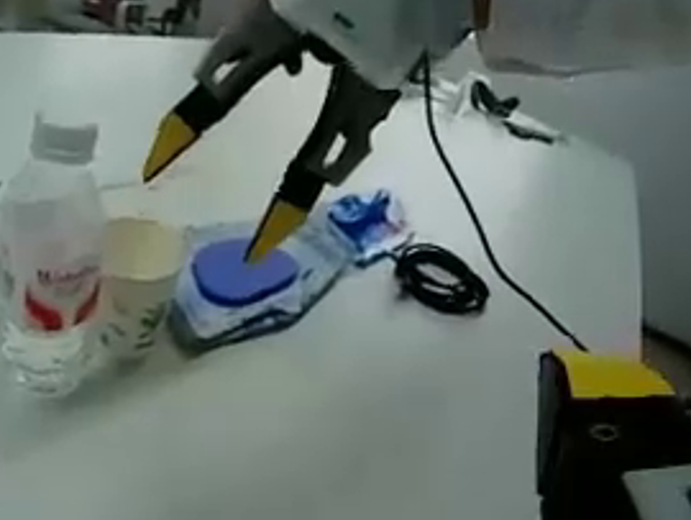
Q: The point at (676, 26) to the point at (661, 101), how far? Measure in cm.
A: Approx. 224.5 cm.
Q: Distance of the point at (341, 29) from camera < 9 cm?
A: Nope.
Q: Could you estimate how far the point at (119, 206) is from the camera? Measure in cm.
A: Approx. 49.9 cm.
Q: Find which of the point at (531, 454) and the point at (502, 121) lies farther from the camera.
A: The point at (502, 121).
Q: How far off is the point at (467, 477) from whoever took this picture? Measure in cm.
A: Approx. 35.9 cm.
